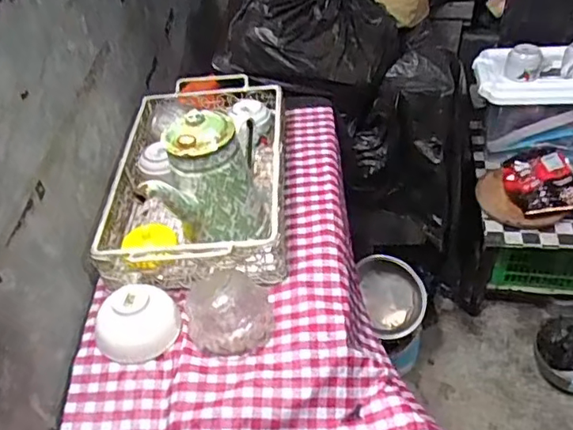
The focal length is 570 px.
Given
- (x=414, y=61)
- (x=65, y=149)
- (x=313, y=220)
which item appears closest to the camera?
(x=65, y=149)

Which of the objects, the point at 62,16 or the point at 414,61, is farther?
the point at 414,61

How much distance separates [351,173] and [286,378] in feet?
2.017

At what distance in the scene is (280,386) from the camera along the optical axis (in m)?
0.664

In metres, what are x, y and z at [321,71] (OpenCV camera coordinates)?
(0.065, -0.264, 1.045)

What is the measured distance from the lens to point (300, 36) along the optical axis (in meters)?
1.042

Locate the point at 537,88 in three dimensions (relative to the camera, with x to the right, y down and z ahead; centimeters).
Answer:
(57.5, -29.1, 130.0)

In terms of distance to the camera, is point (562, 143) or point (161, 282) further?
point (562, 143)

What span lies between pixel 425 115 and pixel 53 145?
0.694 meters

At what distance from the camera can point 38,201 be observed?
665 mm

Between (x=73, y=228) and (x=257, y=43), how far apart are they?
468mm

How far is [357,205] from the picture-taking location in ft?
4.183

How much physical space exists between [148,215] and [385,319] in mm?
714

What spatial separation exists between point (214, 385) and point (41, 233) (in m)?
0.271

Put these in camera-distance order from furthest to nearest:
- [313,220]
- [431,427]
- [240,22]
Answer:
[240,22]
[313,220]
[431,427]

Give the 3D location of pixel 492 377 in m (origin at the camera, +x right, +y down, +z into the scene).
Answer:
(0.518, 0.408, 1.425)

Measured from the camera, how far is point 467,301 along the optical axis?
1.582 metres

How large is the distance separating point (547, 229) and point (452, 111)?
0.367 m

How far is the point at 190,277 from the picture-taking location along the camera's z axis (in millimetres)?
774

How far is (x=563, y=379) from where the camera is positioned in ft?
4.364

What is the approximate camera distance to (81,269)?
77.0 cm

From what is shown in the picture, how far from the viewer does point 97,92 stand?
0.843m
